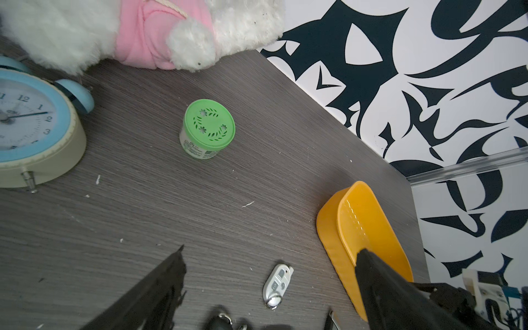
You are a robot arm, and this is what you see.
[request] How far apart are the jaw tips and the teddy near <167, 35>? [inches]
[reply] Approximately 9.2 in.
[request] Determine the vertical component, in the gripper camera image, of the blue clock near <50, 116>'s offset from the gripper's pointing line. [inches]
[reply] Approximately 1.9 in up.
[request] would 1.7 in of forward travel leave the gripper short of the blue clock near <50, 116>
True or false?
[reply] true
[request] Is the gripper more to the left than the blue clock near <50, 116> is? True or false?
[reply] false
